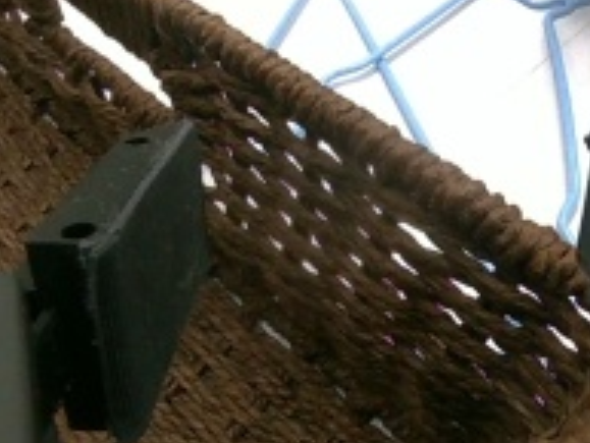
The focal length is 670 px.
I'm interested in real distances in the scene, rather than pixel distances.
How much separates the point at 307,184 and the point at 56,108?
18.3cm

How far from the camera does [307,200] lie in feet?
0.57

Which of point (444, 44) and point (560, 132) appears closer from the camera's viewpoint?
point (560, 132)

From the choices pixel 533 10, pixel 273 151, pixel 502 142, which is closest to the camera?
pixel 273 151

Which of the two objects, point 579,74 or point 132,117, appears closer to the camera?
point 132,117

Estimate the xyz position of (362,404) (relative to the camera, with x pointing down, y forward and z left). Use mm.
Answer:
(60, 215, -22)

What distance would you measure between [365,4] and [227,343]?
0.692ft

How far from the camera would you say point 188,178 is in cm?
10.8

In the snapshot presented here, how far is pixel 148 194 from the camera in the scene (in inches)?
3.56

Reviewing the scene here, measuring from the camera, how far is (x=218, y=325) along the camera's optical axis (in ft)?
0.79

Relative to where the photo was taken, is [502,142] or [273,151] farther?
[502,142]

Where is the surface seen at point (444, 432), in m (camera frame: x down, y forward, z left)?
(0.060, 0.185, -0.043)

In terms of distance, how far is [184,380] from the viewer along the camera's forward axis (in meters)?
0.23

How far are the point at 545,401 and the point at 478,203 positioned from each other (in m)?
0.05

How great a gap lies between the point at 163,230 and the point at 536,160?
0.23 m

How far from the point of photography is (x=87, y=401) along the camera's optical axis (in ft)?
0.28

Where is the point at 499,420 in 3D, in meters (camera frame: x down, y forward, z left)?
(0.047, 0.153, -0.049)

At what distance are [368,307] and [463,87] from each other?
7.05 inches

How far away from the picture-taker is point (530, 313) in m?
0.12

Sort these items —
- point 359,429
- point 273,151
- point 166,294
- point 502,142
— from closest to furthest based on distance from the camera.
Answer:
1. point 166,294
2. point 273,151
3. point 359,429
4. point 502,142

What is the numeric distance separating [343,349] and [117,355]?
0.13 meters

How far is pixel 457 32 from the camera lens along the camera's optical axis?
0.34 metres

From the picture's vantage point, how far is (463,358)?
0.15 m
